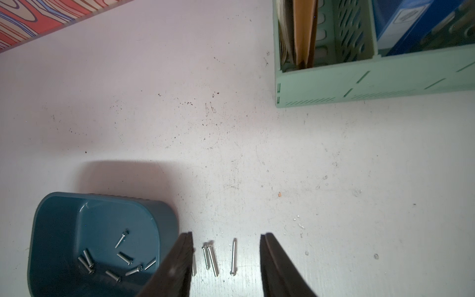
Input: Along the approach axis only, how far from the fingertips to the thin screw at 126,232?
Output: 13.6 centimeters
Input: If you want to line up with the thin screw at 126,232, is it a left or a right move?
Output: left
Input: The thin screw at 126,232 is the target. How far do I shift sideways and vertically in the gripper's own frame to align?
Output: left 18.5 centimeters and down 16.7 centimeters
